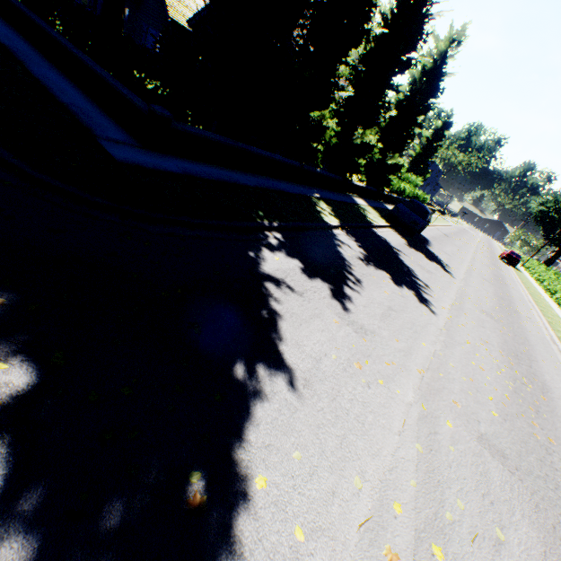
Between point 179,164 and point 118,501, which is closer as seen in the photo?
point 118,501

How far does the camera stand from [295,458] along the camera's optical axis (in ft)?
8.61

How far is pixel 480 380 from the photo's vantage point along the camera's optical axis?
588 centimetres

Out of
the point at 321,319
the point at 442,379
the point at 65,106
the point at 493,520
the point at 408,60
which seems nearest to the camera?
the point at 493,520

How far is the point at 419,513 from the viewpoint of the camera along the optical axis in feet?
9.14

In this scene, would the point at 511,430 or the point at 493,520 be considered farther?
the point at 511,430

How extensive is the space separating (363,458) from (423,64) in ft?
74.5

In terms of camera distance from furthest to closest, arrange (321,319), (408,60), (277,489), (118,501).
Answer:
(408,60)
(321,319)
(277,489)
(118,501)

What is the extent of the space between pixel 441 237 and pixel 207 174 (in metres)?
22.8

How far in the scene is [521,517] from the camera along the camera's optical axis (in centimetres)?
341

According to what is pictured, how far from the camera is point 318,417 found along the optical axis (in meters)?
3.12

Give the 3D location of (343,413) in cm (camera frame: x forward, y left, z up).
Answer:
(335, -73, -156)

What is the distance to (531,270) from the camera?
39202 millimetres

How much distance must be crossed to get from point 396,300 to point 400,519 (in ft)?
17.0

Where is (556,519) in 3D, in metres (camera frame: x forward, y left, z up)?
(3.68, -3.54, -3.07)

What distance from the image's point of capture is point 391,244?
12347mm

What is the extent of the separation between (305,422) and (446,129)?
6887 cm

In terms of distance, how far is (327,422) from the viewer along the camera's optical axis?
3129 mm

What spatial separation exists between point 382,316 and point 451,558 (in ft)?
12.9

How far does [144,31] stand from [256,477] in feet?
89.3

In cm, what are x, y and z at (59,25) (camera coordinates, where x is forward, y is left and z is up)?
(946, 725, 836)

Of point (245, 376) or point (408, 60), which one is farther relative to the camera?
point (408, 60)

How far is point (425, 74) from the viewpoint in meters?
18.3
